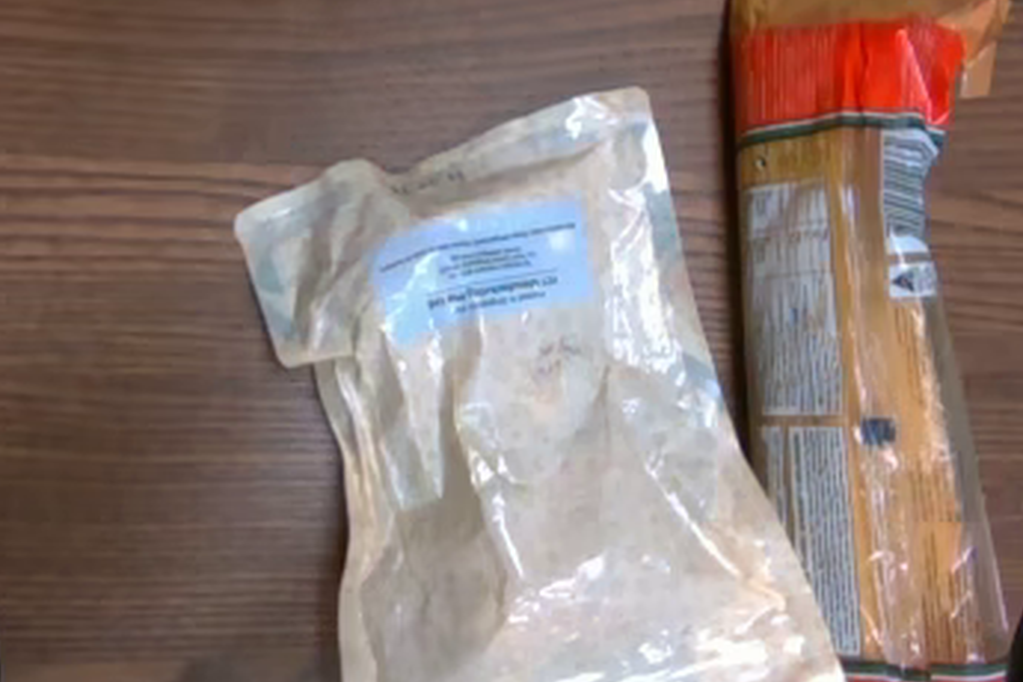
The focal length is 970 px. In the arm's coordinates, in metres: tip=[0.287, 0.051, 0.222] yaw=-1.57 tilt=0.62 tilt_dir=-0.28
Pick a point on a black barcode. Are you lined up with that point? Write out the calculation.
Black barcode: at (905, 143)
Going straight down, the gripper lands at: (348, 497)
Error right in the image ~ 0.172 m
Error up in the image ~ 0.115 m
Image right, in the arm's axes = (cos(yaw), sin(yaw)) = (cos(-1.57), sin(-1.57)) = (0.001, -1.000)
Image up, in the arm's axes = (-sin(yaw), cos(yaw)) = (1.000, 0.001)
Move = error right * image right + error up * image up = 0.172 * (0.001, -1.000) + 0.115 * (1.000, 0.001) = (0.115, -0.172) m
New position = tip + move = (0.287, 0.051) + (0.115, -0.172) = (0.402, -0.121) m
Distance to move = sqrt(0.115**2 + (-0.172)**2) = 0.207 m
Lined up (within 0.02 m)? 0.207 >= 0.02, so no
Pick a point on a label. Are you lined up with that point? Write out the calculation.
Label: at (496, 262)
Going straight down, the gripper lands at: (348, 497)
Error right in the image ~ 0.044 m
Error up in the image ~ 0.075 m
Image right, in the arm's axes = (cos(yaw), sin(yaw)) = (cos(-1.57), sin(-1.57)) = (0.001, -1.000)
Image up, in the arm's axes = (-sin(yaw), cos(yaw)) = (1.000, 0.001)
Move = error right * image right + error up * image up = 0.044 * (0.001, -1.000) + 0.075 * (1.000, 0.001) = (0.075, -0.044) m
New position = tip + move = (0.287, 0.051) + (0.075, -0.044) = (0.362, 0.007) m
Distance to move = sqrt(0.075**2 + (-0.044)**2) = 0.087 m
Lined up (within 0.02 m)? 0.087 >= 0.02, so no
